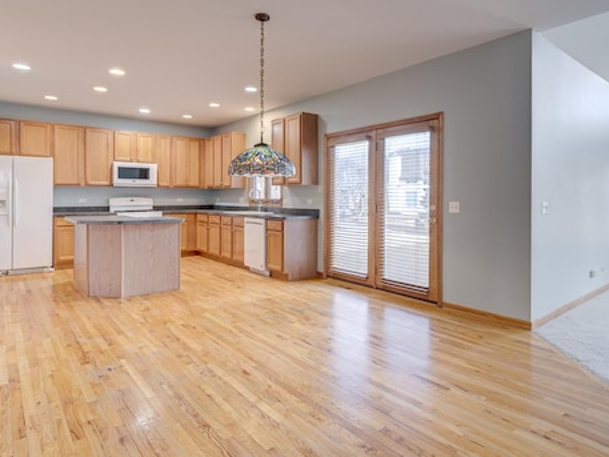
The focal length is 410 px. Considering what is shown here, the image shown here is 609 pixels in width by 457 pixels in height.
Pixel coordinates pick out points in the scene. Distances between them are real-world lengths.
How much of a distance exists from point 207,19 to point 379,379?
3176 mm

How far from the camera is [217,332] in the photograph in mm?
3706

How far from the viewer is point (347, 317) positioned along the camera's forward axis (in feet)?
13.5

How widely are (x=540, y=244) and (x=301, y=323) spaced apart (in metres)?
2.38

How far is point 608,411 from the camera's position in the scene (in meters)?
2.33

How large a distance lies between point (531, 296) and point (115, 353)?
3.56 meters

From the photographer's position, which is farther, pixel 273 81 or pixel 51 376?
pixel 273 81

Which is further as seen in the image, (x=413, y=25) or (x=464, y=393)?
(x=413, y=25)

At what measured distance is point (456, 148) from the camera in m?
4.17

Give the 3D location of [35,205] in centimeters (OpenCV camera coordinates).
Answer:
(-405, -36, 631)

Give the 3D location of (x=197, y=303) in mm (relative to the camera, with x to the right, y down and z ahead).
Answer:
(-1193, 831, 4696)

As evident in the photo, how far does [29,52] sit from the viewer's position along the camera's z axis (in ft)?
14.2

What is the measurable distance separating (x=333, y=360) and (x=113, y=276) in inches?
123

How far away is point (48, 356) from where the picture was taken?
3.20 m

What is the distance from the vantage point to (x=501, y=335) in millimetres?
3555

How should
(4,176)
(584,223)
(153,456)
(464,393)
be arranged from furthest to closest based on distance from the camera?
(4,176), (584,223), (464,393), (153,456)

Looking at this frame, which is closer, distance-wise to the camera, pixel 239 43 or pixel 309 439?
pixel 309 439

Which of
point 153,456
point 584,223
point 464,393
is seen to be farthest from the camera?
point 584,223

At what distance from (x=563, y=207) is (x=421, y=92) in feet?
6.35

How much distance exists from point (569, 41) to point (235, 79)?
3.81 m

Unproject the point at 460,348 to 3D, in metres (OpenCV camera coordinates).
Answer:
(1.26, 0.96, 3.27)

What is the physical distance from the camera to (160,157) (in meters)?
8.09

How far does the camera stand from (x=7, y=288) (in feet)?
17.8
